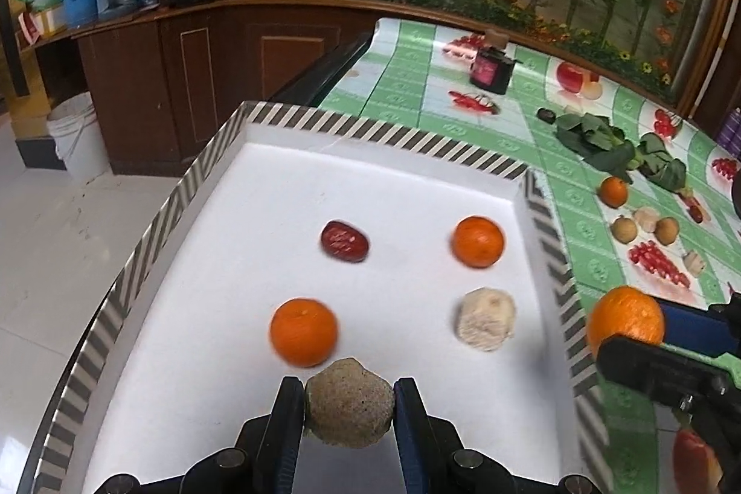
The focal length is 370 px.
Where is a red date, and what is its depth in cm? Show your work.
Location: (344, 241)
Edges: (320, 233), (368, 251)
Size in the image = √((368 - 320)² + (251 - 233)²) = 51 px
Physical size ≈ 2.8 cm
Depth = focal length · physical size / size in the image = 370 · 2.8 / 51 = 20.3 cm
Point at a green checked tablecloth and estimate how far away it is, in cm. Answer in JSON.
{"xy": [581, 208], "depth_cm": 29.4}
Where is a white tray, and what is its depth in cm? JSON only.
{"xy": [400, 148], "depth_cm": 25.9}
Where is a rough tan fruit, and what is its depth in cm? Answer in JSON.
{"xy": [349, 413], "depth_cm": 10.8}
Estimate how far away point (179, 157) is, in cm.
137.1
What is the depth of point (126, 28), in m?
0.87
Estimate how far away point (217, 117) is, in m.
1.34
